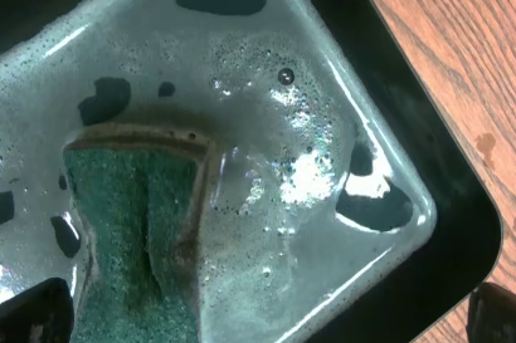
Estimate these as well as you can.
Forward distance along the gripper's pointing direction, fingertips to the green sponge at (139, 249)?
4.4 centimetres.
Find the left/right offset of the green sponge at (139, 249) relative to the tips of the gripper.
Left 4.6 centimetres.
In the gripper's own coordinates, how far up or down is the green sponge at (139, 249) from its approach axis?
Down 2.1 centimetres.
